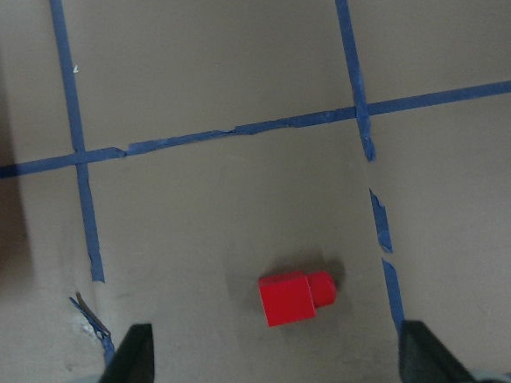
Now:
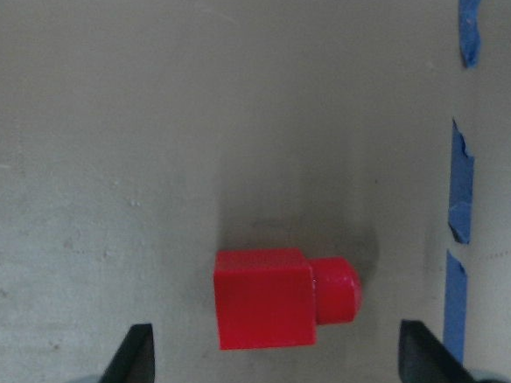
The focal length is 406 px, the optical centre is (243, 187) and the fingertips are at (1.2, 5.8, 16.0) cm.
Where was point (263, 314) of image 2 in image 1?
[287, 305]
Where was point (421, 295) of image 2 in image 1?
[372, 285]
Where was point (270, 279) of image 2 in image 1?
[287, 287]
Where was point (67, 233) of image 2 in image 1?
[177, 283]
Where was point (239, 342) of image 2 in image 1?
[277, 321]
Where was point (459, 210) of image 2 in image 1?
[383, 235]
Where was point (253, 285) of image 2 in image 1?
[279, 291]
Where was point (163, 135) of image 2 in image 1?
[219, 223]
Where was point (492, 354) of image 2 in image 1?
[420, 312]
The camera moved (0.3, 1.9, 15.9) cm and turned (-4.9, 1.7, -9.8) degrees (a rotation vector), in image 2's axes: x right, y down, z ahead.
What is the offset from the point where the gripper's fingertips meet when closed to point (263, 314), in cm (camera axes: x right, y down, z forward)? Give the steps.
Match in image 1: (287, 305)
Lens distortion: small
Corrected for the turn = (287, 305) rotated by (4.9, -1.7, 9.8) degrees = (257, 273)
Disparity in y = 273 − 314 = -41 px
Pixels from centre = 273 − 187 = 86 px
Depth = (focal length × move down − pixels from centre × move ahead) ÷ disparity = (406 × 1.9 − 86 × 15.9) ÷ (-41) = (771.4 − 1367.4) ÷ (-41) = -596 ÷ (-41) = 14.5 cm
Right of the camera = (x − centre x) × depth ÷ focal length = (263 − 243) × 14.5 ÷ 406 = 0.7 cm
Down from the camera = (y − centre y) × depth ÷ focal length = (314 − 187) × 14.5 ÷ 406 = 4.5 cm
Offset = (right, down, depth) − fingertips = (0.7, 4.5, 14.5) − (1.2, 5.8, 16.0) = (-0.5, -1.3, -1.5) cm
Between the fingers? maybe
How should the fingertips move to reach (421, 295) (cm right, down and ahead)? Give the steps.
Match in image 1: (372, 285)
Lens distortion: small
Corrected for the turn = (372, 285) rotated by (4.9, -1.7, 9.8) degrees = (342, 267)
Disparity in x = 342 − 421 = -79 px
Pixels from centre = 342 − 243 = 99 px
Depth = (focal length × move right − pixels from centre × move ahead) ÷ disparity = (406 × 0.3 − 99 × 15.9) ÷ (-79) = (121.8 − 1574.1) ÷ (-79) = -1452.3 ÷ (-79) = 18.4 cm
Right of the camera = (x − centre x) × depth ÷ focal length = (421 − 243) × 18.4 ÷ 406 = 8.1 cm
Down from the camera = (y − centre y) × depth ÷ focal length = (295 − 187) × 18.4 ÷ 406 = 4.9 cm
Offset = (right, down, depth) − fingertips = (8.1, 4.9, 18.4) − (1.2, 5.8, 16.0) = (6.9, -0.9, 2.4) cm
Between the fingers? no
